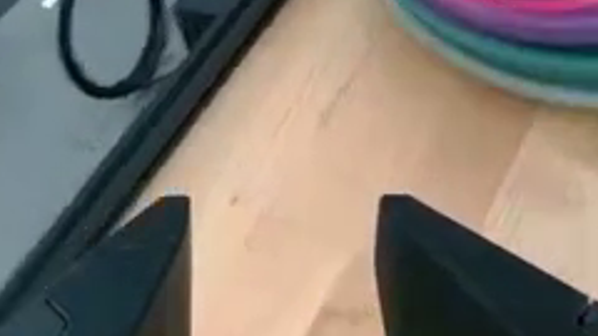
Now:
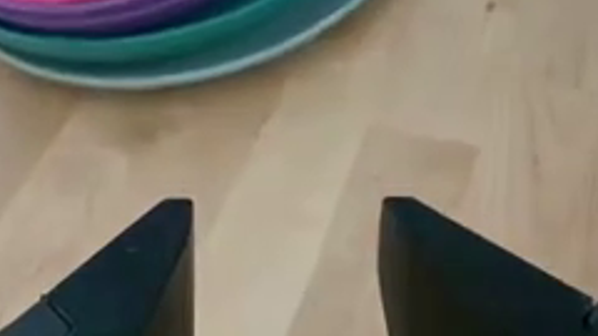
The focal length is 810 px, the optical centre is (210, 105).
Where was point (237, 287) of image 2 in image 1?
out of view
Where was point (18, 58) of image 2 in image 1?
[479, 63]
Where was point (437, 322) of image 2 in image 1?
on the gripper
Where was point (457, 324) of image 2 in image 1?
on the gripper
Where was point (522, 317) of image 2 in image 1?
on the gripper
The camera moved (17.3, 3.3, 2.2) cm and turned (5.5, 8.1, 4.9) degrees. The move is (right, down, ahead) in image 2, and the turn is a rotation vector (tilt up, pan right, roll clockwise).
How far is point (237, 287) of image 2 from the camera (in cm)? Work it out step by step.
Match in image 1: out of view, so can't triangulate
Estimated depth: about 31.9 cm
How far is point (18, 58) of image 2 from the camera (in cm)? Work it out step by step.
Match in image 1: (479, 63)
Lens distortion: small
With the camera's turn undone = (479, 63) rotated by (-5.5, -8.1, -4.9) degrees = (355, 124)
Shift in x = 355 - 18 = 337 px
Pixels from centre = 355 - 210 = 145 px
Depth = (focal length * move right - pixels from centre * move ahead) / shift = (810 * 17.3 - 145 * 2.2) / 337 = (14013 - 319) / 337 = 13694 / 337 = 40.6 cm
